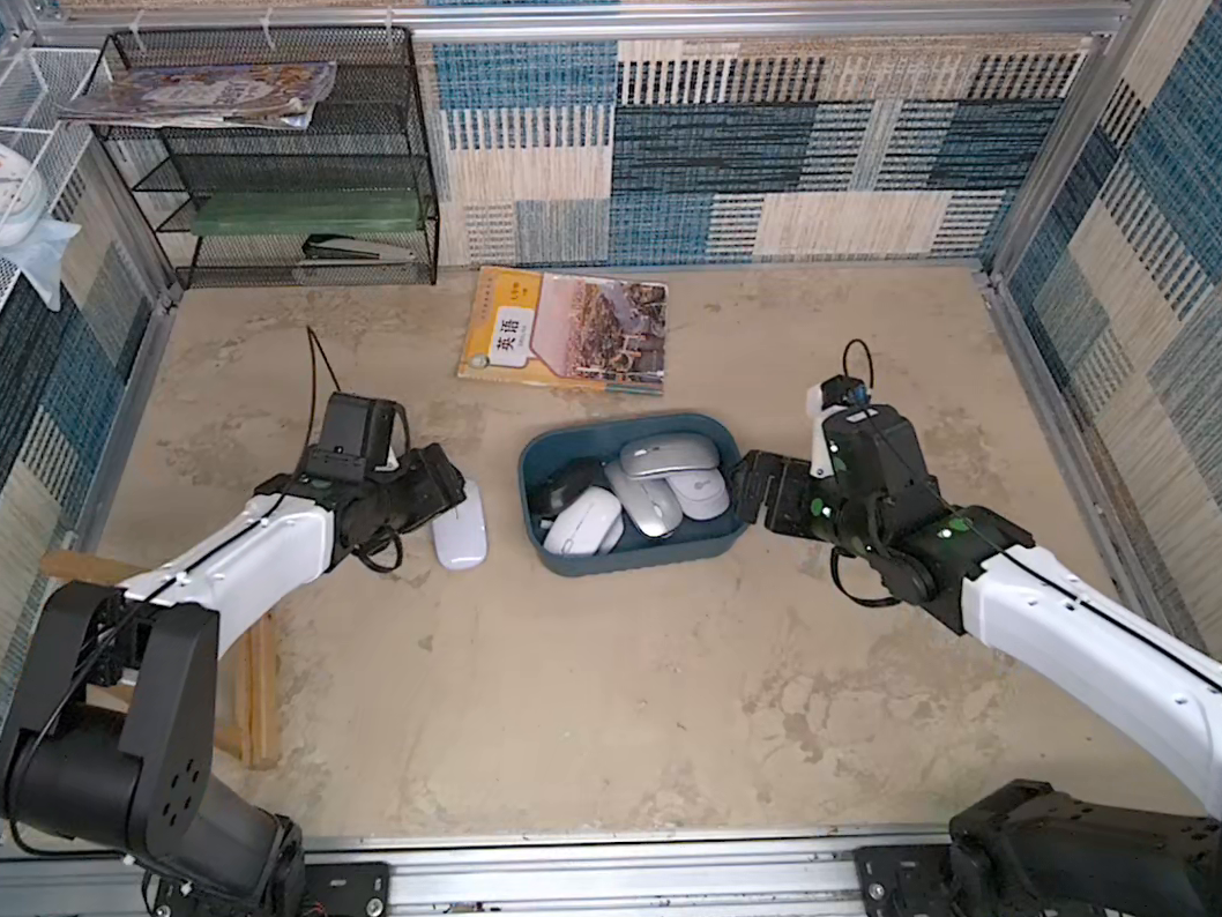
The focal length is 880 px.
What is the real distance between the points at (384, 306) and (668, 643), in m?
0.579
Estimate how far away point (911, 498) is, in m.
0.649
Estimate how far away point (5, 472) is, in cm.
90.9
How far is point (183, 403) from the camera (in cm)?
109.9
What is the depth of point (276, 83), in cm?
92.3
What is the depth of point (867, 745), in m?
0.837
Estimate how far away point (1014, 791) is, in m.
0.682
